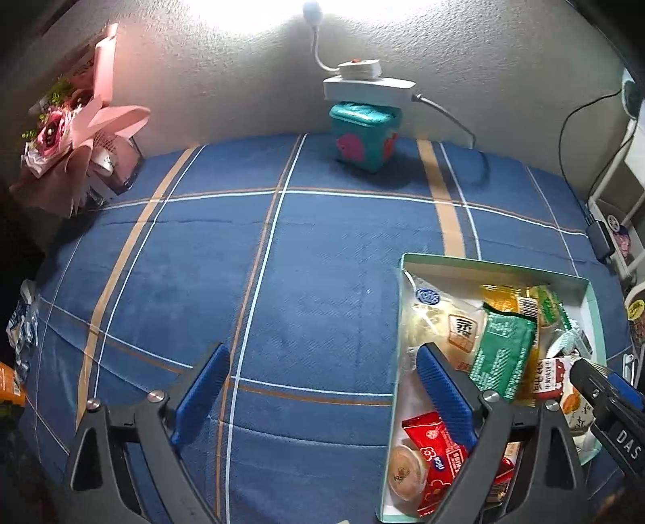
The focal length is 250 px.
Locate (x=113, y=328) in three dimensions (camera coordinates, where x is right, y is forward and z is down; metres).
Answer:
(-0.262, 0.224, 0.065)

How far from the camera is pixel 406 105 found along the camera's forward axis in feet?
0.778

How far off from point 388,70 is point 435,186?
195 millimetres

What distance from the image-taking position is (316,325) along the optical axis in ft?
0.717

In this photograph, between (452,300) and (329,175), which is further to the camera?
(329,175)

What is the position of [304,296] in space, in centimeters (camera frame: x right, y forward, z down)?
(-1.6, 23.3, 1.8)

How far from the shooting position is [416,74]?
0.848 ft

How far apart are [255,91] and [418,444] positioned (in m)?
0.488

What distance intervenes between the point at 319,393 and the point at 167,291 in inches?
7.89

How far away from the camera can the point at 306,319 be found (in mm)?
222

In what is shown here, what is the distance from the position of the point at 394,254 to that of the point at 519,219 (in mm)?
217

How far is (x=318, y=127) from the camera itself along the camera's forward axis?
1.208 ft

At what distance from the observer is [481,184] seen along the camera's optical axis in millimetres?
299

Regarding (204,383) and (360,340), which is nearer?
(204,383)

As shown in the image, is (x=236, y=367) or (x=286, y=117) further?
(x=286, y=117)

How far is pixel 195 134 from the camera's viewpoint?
1.240 ft

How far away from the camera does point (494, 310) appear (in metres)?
0.159

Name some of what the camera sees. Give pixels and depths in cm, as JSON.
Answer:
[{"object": "teal box", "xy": [363, 134], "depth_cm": 26.5}, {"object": "blue checked cloth", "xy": [322, 262], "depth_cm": 24.9}]
